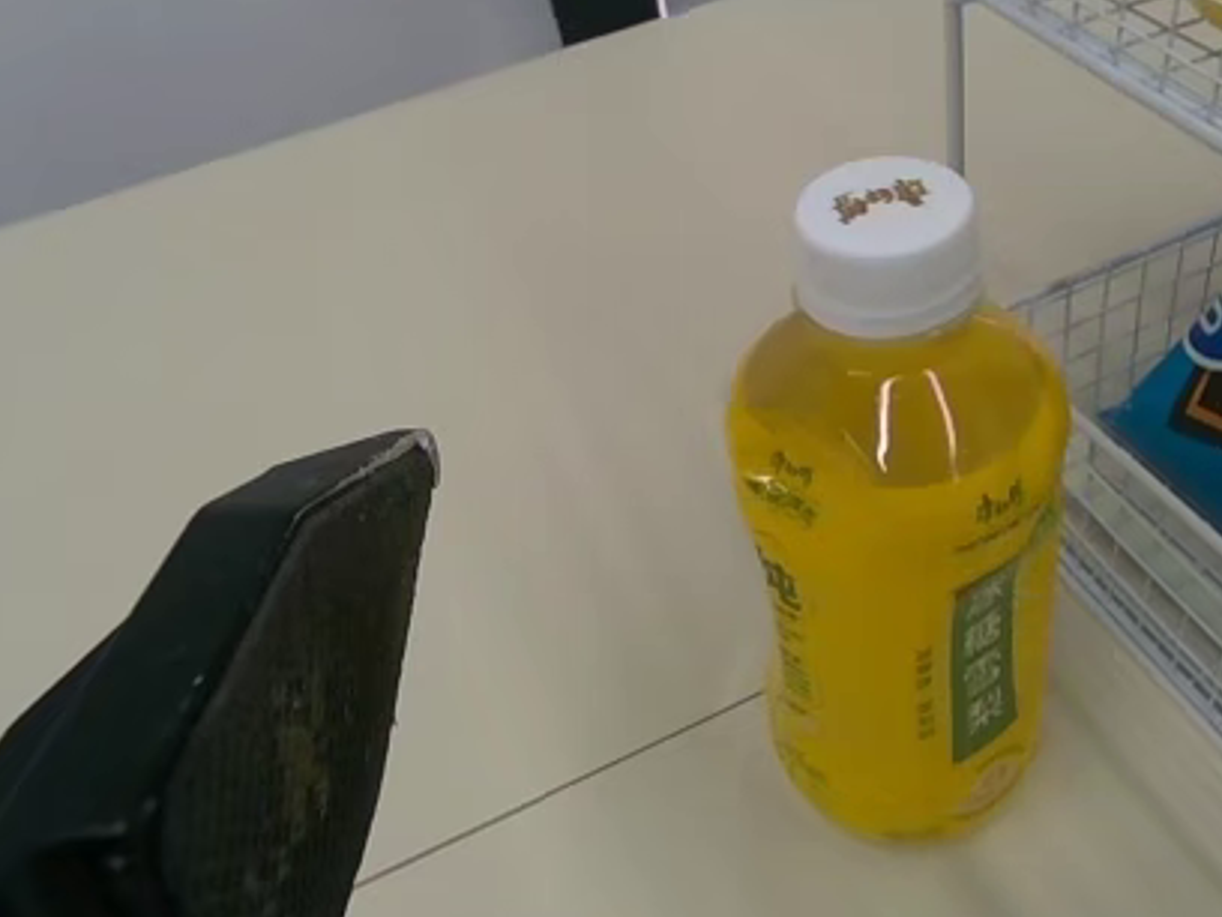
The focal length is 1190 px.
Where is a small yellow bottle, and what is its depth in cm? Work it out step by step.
Location: (903, 504)
Edges: (736, 483), (1058, 512)
Apparent size = √((1058 − 736)² + (512 − 483)²) = 323 px
Real size ≈ 5.7 cm
Depth = focal length × real size ÷ apparent size = 1190 × 5.7 ÷ 323 = 21.0 cm
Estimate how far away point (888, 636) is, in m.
0.212
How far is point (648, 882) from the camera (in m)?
0.266
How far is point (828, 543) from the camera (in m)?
0.204
